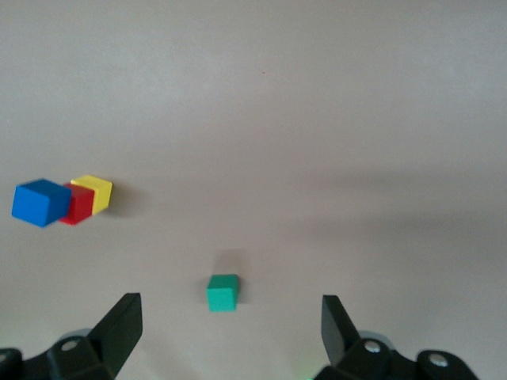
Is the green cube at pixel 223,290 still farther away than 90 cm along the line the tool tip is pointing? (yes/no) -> no
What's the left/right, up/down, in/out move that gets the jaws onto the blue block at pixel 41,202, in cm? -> left: 29 cm / up: 1 cm / forward: 27 cm
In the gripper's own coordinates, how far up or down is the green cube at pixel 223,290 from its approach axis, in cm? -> down: 17 cm
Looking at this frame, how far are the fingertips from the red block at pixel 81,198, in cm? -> 42 cm
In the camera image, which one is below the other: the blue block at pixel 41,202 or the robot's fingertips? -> the robot's fingertips
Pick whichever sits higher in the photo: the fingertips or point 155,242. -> point 155,242
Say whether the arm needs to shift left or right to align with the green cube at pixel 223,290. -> left
